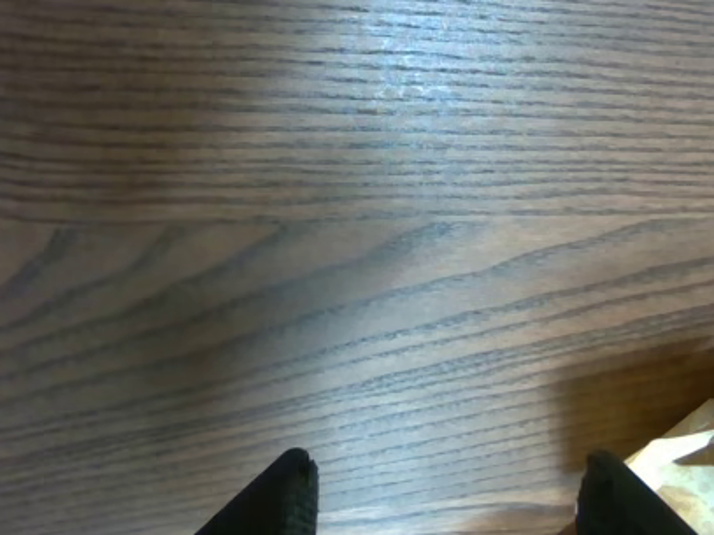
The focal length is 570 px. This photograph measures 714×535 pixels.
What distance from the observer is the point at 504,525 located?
24.1cm

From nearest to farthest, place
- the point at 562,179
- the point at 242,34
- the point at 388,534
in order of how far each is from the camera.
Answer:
the point at 242,34 < the point at 562,179 < the point at 388,534

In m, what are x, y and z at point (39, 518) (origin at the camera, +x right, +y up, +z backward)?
(-0.112, -0.090, -0.219)

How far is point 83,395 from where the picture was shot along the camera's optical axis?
0.203 metres

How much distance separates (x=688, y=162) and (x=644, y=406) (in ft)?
0.338

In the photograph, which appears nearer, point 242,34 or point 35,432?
point 242,34

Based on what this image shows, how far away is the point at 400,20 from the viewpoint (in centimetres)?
16.8

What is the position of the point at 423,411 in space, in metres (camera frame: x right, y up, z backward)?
(0.026, -0.055, -0.217)

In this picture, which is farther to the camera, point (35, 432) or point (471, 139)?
point (35, 432)

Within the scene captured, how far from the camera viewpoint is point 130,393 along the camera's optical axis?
204mm

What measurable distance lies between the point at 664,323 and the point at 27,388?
229mm

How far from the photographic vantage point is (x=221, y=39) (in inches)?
6.60

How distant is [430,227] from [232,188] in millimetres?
64

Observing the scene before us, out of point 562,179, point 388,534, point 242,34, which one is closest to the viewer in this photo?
point 242,34

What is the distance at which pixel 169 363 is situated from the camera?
202 millimetres

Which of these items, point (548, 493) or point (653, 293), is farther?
point (548, 493)

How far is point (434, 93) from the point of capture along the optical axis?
0.176 meters

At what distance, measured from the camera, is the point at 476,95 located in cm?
17.7

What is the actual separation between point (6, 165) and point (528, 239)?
16.1 cm

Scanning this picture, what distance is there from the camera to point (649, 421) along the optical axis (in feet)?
0.749

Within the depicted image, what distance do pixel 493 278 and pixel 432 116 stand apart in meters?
0.061

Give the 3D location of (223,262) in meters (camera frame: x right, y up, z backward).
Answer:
(-0.042, 0.002, -0.191)
